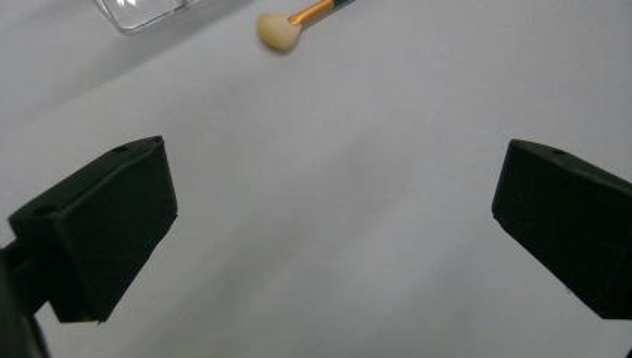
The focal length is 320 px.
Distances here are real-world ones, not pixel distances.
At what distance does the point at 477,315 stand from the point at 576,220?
0.340 ft

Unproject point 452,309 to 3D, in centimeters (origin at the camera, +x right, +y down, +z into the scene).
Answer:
(6.4, 6.1, 15.2)

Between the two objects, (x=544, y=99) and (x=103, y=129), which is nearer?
(x=103, y=129)

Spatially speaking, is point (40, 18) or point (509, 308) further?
point (40, 18)

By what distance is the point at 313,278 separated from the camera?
151mm

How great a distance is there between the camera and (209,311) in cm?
14.2

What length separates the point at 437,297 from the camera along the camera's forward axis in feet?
0.504

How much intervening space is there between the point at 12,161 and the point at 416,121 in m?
0.213

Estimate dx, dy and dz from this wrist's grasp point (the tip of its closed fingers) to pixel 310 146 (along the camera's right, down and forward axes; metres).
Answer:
(-0.008, -0.013, 0.070)

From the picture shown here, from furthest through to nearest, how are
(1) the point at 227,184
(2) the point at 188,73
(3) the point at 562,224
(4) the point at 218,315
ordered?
(2) the point at 188,73
(1) the point at 227,184
(4) the point at 218,315
(3) the point at 562,224

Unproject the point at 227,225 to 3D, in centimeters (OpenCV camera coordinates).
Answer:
(-4.3, 2.3, 15.7)

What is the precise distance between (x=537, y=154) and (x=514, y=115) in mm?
147

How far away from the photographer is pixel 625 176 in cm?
19.0

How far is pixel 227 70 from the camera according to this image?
192mm

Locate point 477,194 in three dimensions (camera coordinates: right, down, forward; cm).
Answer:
(8.8, 0.8, 17.6)

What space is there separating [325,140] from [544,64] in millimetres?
166

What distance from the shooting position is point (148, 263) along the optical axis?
0.147m

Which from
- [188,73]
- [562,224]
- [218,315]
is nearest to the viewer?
[562,224]

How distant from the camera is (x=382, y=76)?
0.663 feet

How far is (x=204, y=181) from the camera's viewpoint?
0.540 ft

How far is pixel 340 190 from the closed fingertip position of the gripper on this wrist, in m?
0.063

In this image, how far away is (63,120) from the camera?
17.0 cm

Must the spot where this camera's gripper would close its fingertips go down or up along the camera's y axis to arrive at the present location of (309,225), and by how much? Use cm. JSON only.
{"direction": "down", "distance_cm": 2.8}

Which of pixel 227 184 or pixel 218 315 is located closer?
pixel 218 315

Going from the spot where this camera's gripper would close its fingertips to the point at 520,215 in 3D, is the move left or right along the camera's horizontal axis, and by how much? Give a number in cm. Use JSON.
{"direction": "right", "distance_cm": 4.7}

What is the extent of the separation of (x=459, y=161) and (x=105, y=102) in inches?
7.88

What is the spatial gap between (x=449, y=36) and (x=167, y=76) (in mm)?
185
